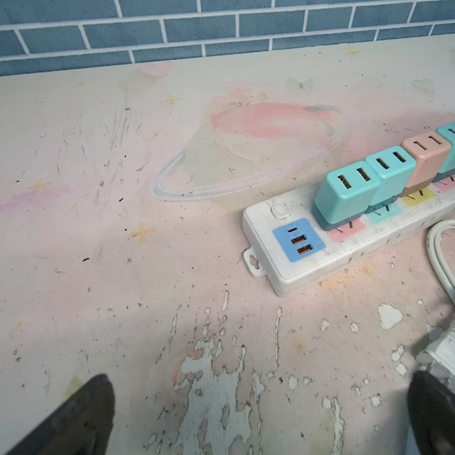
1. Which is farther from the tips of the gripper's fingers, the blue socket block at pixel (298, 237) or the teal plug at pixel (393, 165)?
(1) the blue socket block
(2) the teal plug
2
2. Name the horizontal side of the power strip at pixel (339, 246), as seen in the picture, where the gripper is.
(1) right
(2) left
2
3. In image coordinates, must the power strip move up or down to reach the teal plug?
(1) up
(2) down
1
